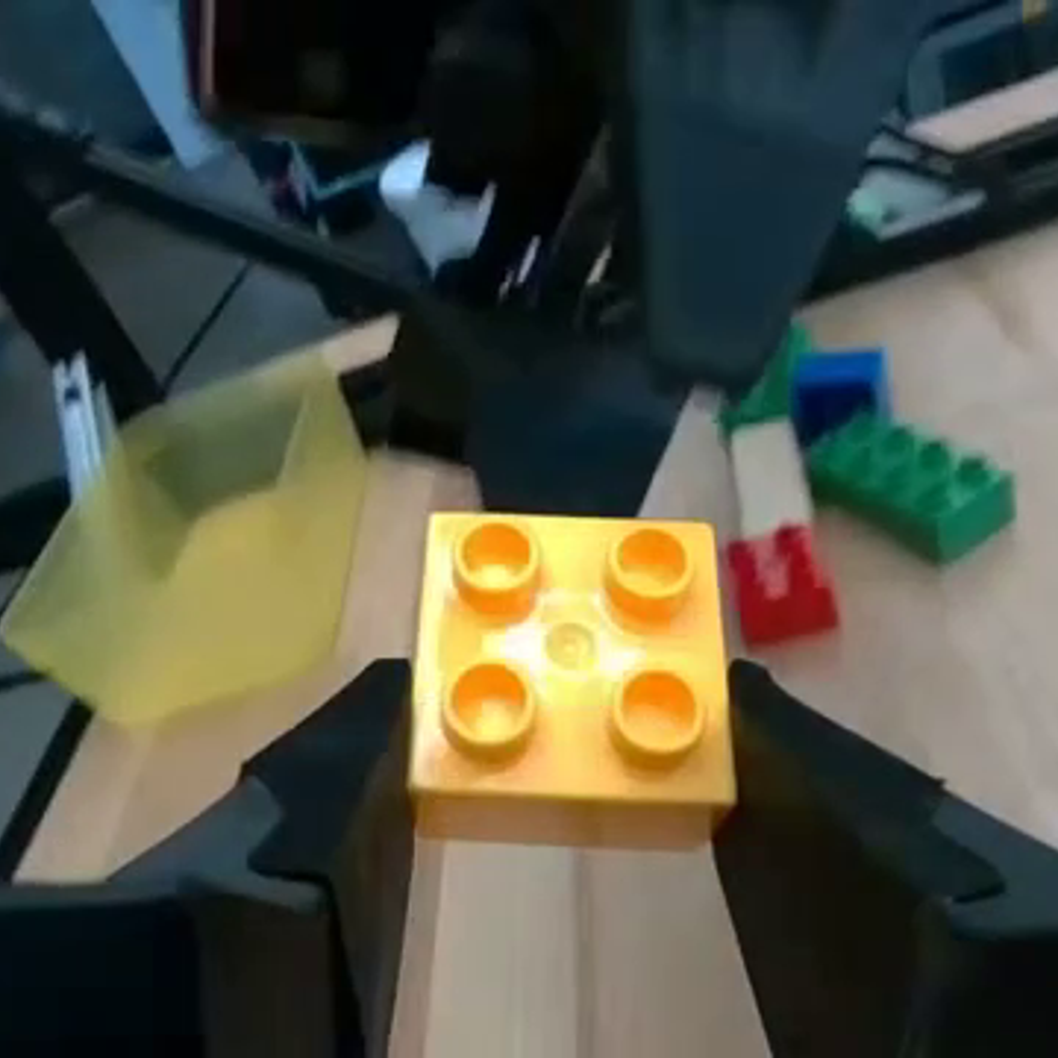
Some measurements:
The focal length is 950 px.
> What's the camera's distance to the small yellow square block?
about 9.4 cm
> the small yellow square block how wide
about 3.1 cm
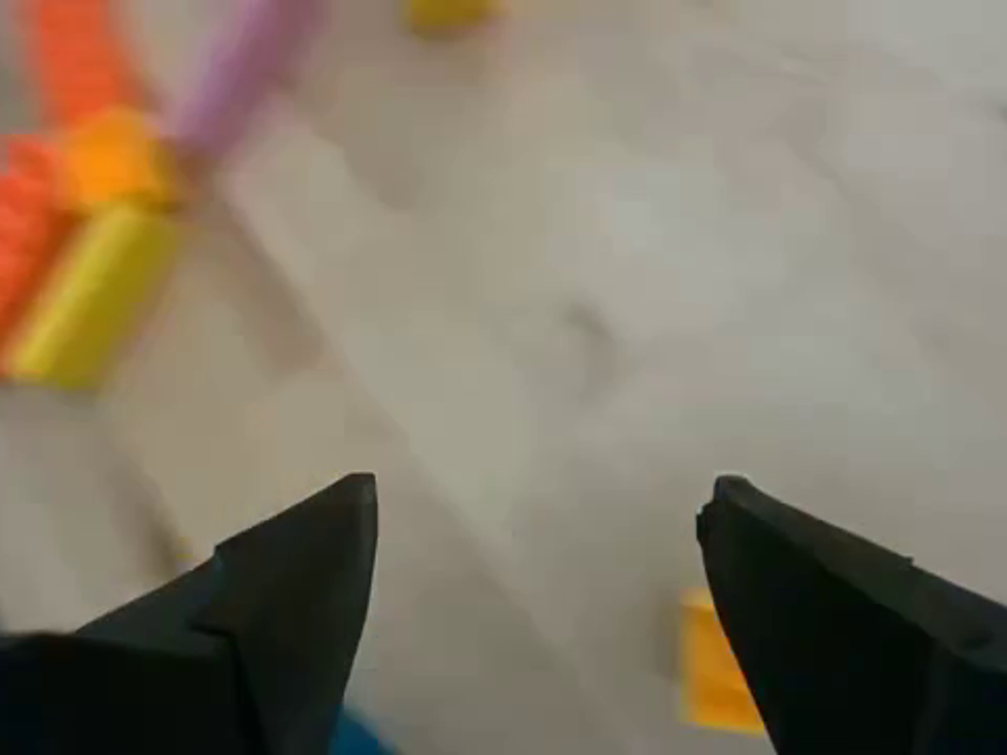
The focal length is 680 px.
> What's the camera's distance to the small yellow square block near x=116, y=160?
about 24.5 cm
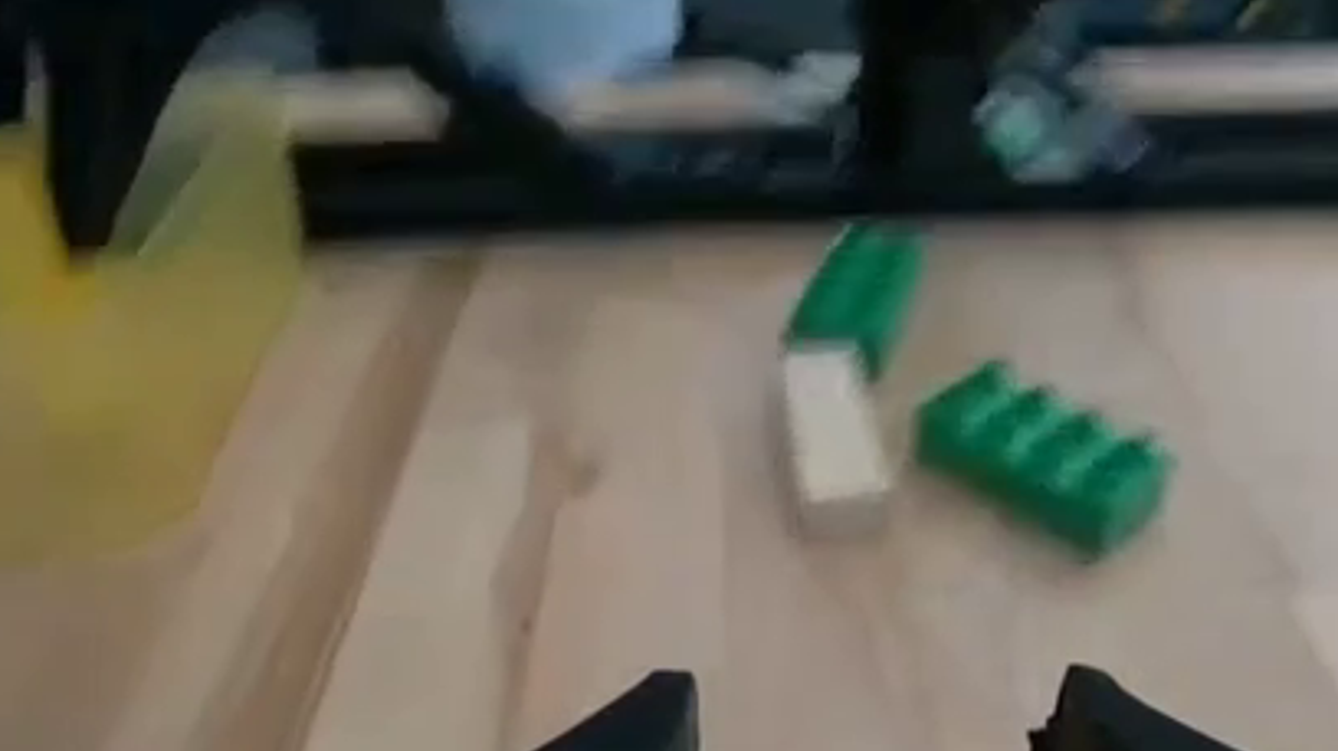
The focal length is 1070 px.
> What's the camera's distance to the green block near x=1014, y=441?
about 28.4 cm
